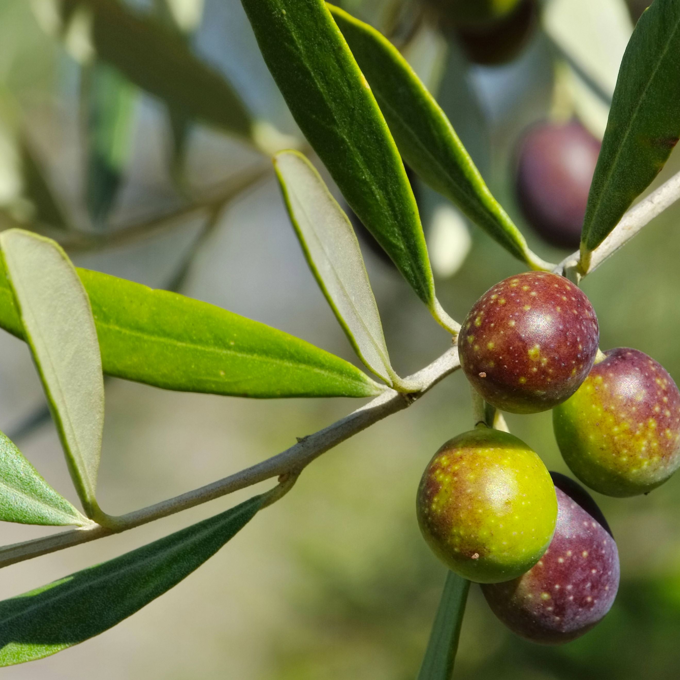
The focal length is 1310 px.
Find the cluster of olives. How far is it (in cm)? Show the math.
Pixel: (518, 488)
Edges: (525, 636), (572, 283)
Size in pixels = √((572 - 525)² + (636 - 283)²) = 356 px
True size ≈ 3.9 cm
Depth = focal length · true size / size in pixels = 1310 · 3.9 / 356 = 14.4 cm
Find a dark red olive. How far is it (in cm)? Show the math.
Pixel: (563, 575)
Edges: (531, 640), (596, 503)
Size in pixels = √((596 - 531)² + (640 - 503)²) = 152 px
True size ≈ 1.8 cm
Depth = focal length · true size / size in pixels = 1310 · 1.8 / 152 = 15.5 cm
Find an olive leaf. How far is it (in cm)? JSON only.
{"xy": [162, 332], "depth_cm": 14.2}
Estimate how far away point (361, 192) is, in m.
0.146
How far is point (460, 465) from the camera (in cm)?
14.1
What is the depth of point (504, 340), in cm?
13.4
